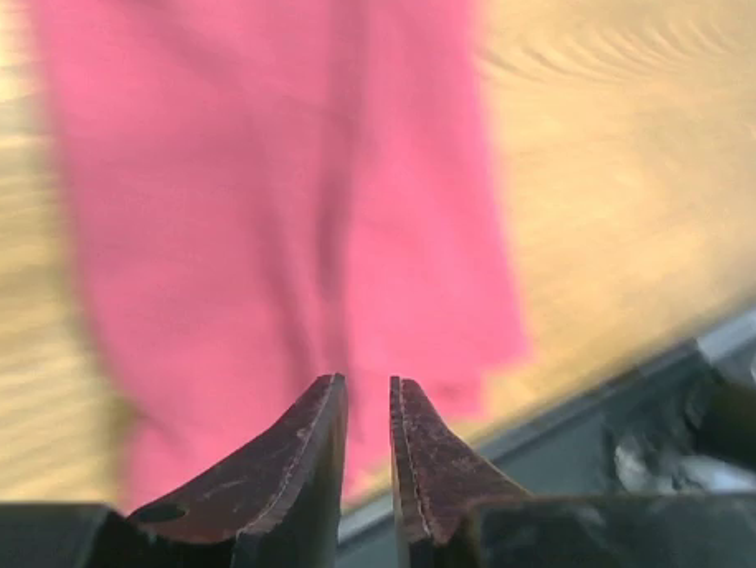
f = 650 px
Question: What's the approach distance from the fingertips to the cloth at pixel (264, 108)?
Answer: Roughly 118 mm

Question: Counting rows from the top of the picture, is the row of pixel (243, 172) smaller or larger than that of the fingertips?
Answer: Smaller

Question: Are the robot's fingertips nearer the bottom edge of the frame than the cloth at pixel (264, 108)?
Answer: Yep

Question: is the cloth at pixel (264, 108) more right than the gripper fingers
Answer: Nope

